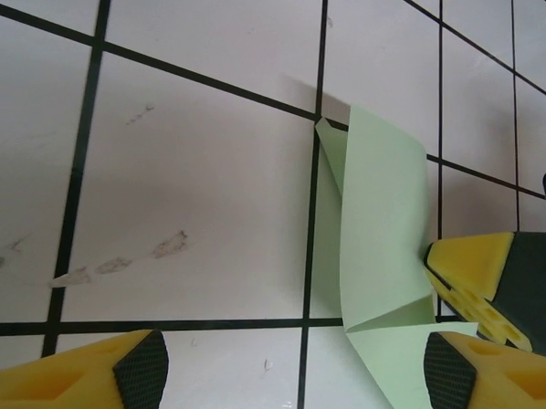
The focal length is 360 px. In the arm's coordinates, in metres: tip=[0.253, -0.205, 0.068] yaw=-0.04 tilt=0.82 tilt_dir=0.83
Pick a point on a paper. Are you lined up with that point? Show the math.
Paper: at (366, 264)
Where the gripper would land if lowered straight down: (208, 317)
Offset right in the picture ≈ 0.071 m
Offset up in the picture ≈ 0.021 m
Picture right, in the arm's axes = (cos(yaw), sin(yaw)) = (cos(-0.04), sin(-0.04)) = (0.999, -0.040)
Picture up, in the arm's axes = (-sin(yaw), cos(yaw)) = (0.040, 0.999)
Move = offset right * picture right + offset up * picture up = 0.071 * (0.999, -0.040) + 0.021 * (0.040, 0.999) = (0.072, 0.018) m
Target = tip + move = (0.253, -0.205) + (0.072, 0.018) = (0.325, -0.187) m
Length of the move = sqrt(0.072^2 + 0.018^2) = 0.074 m
Lined up (within 0.02 m)? 0.074 >= 0.02, so no
